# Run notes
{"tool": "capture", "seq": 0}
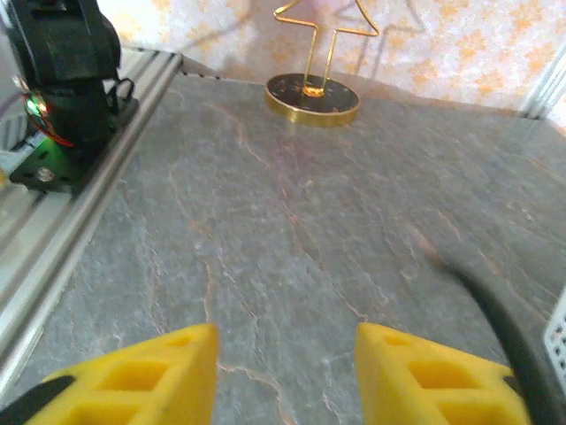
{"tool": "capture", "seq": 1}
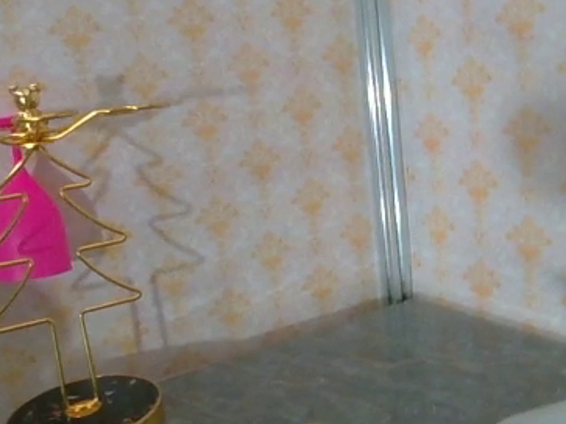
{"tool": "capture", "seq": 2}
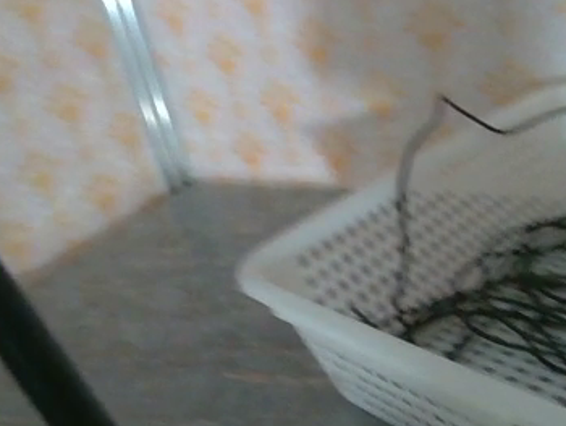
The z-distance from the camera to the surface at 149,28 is 87 cm.
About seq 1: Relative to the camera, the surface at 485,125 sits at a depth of 75 cm.
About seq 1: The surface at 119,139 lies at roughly 71 cm from the camera.
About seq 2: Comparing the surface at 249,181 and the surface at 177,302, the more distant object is the surface at 249,181.
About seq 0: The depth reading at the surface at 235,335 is 26 cm.
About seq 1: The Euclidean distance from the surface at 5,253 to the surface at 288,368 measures 33 cm.
